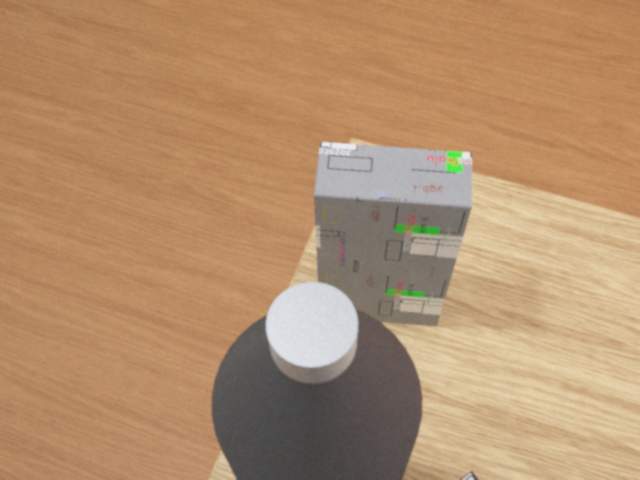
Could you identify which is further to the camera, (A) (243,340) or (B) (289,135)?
(B) (289,135)

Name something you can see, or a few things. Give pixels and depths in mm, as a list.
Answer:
- box (391,226): 464 mm

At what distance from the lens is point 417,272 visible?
51.3 cm

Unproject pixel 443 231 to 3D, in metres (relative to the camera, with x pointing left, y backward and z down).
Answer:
(-0.074, -0.463, -0.005)

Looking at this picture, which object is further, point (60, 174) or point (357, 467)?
point (60, 174)

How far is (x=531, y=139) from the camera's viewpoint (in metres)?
1.772

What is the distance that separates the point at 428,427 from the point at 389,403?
273mm

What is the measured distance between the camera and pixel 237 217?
168.3cm

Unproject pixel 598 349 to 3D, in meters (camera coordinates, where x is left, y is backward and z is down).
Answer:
(-0.209, -0.577, 0.082)

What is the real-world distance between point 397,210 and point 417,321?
159mm

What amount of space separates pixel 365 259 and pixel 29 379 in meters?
1.198

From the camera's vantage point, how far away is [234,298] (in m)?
1.587

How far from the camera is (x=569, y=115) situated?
180.5 cm

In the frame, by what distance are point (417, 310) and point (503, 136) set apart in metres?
1.295

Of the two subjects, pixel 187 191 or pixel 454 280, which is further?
pixel 187 191

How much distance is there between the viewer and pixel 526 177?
172.1 centimetres

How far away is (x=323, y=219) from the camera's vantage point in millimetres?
465

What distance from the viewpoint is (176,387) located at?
1496mm
